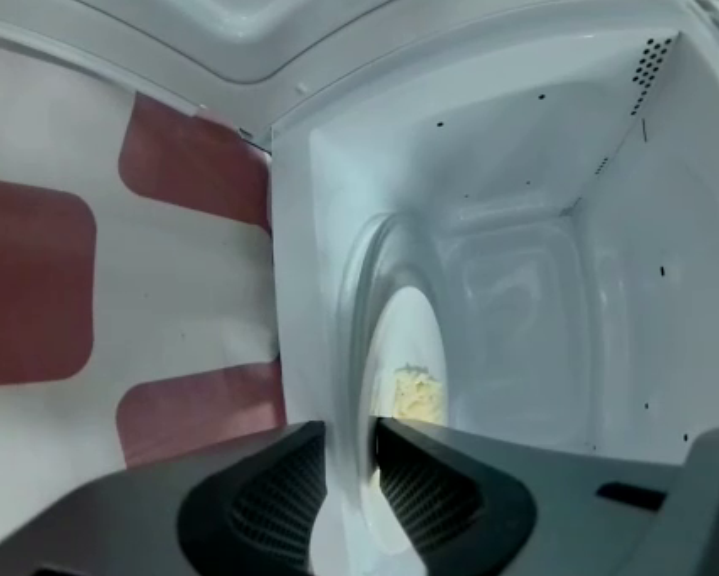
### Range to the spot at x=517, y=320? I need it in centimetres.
28.4

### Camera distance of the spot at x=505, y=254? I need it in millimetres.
291

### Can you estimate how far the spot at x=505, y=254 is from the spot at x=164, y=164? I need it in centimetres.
33.3

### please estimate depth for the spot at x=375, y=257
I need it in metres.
0.134

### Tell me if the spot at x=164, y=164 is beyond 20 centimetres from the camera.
No

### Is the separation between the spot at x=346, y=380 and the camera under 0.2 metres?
Yes

